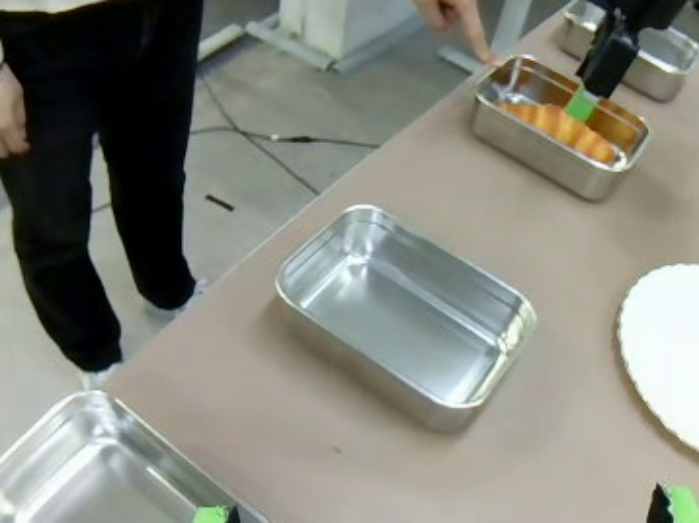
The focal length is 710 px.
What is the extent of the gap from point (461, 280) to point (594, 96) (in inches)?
9.17

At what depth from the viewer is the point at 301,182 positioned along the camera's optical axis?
6.495 ft

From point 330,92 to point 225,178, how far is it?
521 mm

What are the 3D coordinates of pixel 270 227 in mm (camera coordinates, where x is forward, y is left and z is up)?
(1860, 208, 91)

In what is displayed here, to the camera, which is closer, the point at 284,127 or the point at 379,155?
the point at 379,155

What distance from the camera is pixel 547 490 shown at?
498 mm

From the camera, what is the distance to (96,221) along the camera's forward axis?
1.794 metres

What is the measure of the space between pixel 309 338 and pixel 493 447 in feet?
0.535

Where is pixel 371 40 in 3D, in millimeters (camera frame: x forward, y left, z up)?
(2371, -71, 766)

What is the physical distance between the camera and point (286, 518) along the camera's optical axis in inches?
18.29

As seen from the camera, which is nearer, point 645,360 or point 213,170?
point 645,360

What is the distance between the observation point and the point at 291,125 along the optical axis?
2130 millimetres

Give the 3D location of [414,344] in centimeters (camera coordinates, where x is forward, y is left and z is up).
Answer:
(56.8, -5.3, -6.7)

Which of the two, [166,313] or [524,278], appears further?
[166,313]

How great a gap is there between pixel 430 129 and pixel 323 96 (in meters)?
1.539

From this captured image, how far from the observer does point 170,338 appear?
1.789 ft

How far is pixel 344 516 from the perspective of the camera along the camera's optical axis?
1.542 ft

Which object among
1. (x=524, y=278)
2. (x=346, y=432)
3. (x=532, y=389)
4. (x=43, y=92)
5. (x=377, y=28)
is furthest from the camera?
(x=377, y=28)

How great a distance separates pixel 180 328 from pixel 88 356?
3.110 ft

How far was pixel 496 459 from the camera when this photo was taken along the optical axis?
51.1 centimetres

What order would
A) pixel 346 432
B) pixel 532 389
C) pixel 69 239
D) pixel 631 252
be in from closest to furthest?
pixel 346 432, pixel 532 389, pixel 631 252, pixel 69 239

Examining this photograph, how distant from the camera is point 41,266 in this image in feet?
3.788

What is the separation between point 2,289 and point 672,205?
60.00 inches
